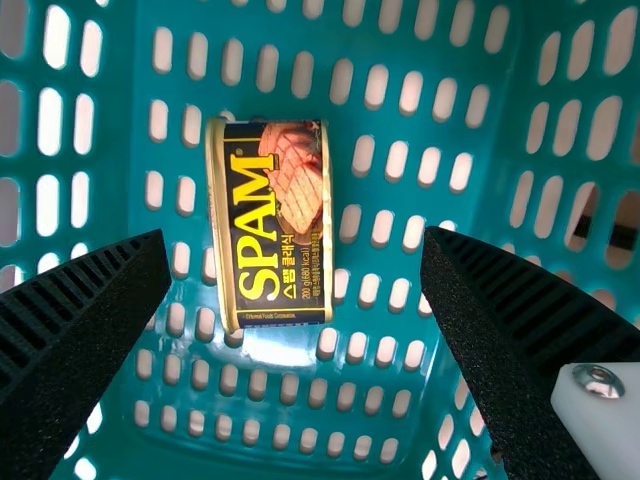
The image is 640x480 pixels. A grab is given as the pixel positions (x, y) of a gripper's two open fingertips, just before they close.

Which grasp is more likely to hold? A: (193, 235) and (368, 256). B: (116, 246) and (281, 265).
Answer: A

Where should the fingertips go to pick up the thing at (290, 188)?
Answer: [[205, 218], [354, 215]]

